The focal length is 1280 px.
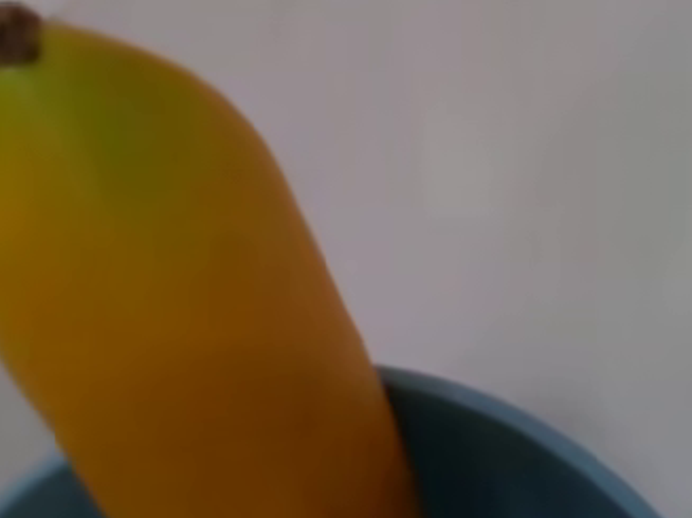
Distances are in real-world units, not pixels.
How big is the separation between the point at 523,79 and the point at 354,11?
46 millimetres

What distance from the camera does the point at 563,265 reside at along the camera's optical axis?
0.258m

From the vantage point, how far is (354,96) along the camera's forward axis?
0.289 meters

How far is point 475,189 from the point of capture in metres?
0.271

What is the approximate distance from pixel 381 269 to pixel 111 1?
0.106 meters

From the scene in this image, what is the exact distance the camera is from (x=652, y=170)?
0.854 feet

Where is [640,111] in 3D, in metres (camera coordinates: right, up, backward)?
(0.062, 0.031, -0.266)

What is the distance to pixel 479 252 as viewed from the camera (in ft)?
0.871

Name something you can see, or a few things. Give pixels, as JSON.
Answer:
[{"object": "banana", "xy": [189, 366]}]

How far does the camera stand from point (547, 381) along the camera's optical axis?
0.248 metres

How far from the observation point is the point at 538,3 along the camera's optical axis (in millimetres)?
285

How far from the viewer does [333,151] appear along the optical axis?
0.939 ft

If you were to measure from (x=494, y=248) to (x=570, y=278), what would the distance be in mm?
18

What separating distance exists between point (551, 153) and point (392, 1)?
0.057 m

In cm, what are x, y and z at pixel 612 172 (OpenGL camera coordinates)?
(5.5, 1.8, -26.2)
